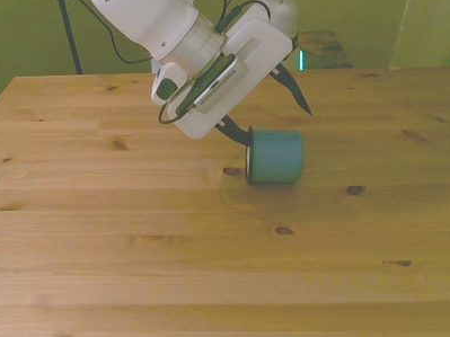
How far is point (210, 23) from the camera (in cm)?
58.0
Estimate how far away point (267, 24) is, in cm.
57.3
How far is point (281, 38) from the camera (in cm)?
58.1
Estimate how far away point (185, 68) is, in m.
0.569
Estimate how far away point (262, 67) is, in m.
0.597
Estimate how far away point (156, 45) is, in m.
0.561
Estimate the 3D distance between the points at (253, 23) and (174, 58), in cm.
11.2
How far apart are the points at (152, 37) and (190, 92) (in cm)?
9.8
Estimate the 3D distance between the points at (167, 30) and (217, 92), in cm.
11.7
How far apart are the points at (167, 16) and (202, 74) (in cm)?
9.3
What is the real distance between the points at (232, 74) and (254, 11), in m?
0.089
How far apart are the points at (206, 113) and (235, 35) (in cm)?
11.9
